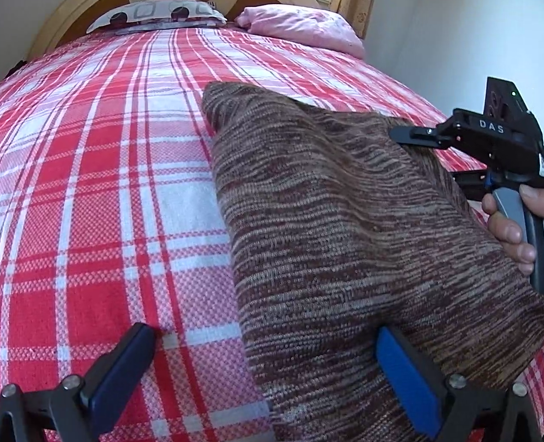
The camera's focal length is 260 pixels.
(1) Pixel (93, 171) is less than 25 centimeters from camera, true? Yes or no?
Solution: Yes
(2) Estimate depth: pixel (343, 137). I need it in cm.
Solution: 23.5 centimeters
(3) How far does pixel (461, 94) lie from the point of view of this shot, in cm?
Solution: 132.9 centimeters
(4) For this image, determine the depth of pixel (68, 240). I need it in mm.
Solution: 120 millimeters
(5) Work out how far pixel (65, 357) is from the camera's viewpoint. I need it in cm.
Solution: 7.8 centimeters
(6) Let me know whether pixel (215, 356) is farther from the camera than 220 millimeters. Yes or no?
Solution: No
